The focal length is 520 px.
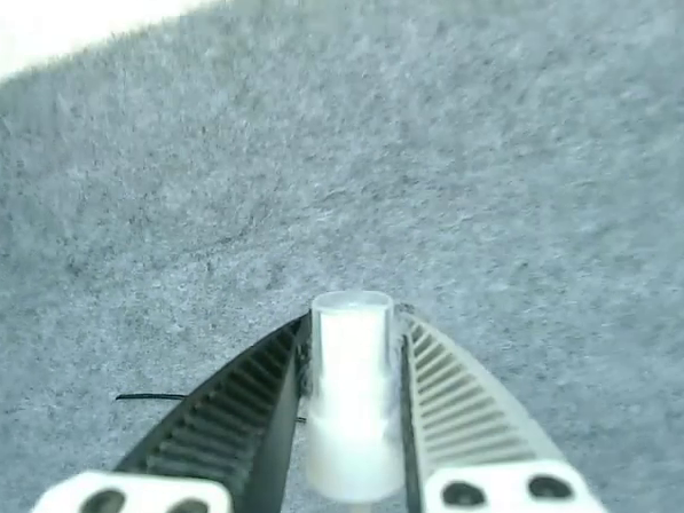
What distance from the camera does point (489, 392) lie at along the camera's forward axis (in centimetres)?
10.2

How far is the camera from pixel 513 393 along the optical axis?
230 mm

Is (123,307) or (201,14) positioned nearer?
(201,14)

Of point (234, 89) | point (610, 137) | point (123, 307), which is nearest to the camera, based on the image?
point (610, 137)

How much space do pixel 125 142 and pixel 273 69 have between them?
0.076m

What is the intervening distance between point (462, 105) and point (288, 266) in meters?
0.100

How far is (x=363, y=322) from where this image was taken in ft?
0.393

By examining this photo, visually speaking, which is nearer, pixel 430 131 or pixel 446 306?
pixel 430 131

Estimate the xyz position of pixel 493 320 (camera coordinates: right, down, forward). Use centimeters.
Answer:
(6.5, 2.7, 22.1)

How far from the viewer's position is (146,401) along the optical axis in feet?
0.892

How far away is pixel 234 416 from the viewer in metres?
0.098

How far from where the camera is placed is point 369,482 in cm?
12.0

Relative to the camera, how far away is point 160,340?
25.9 cm

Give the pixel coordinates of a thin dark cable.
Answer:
(151, 396)

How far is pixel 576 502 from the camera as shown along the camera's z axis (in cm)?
7.2

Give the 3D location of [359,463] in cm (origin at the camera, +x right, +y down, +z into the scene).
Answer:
(0.4, 4.8, 12.0)

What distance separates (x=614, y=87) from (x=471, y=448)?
6.10 inches

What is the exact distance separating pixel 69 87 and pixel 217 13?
0.250 ft
